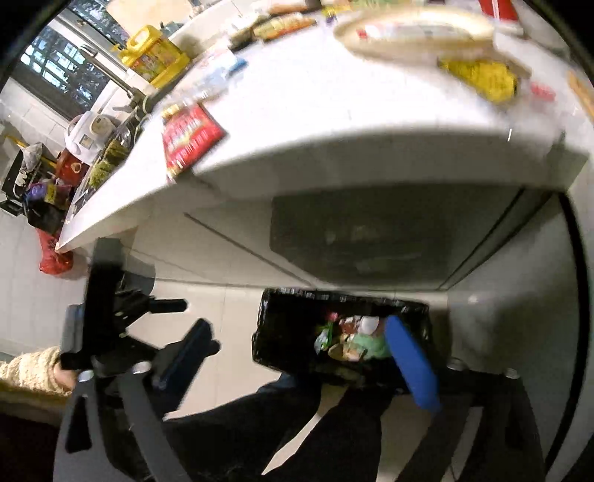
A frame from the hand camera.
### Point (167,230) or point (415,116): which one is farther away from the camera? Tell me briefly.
Point (167,230) is the more distant one.

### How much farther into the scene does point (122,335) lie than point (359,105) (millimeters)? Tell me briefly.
Point (122,335) is farther by 33 mm.

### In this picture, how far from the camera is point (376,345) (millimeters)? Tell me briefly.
Looks like 671 mm.

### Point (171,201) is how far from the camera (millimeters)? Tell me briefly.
It's about 206 mm away.

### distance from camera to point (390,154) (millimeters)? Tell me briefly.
117 mm.

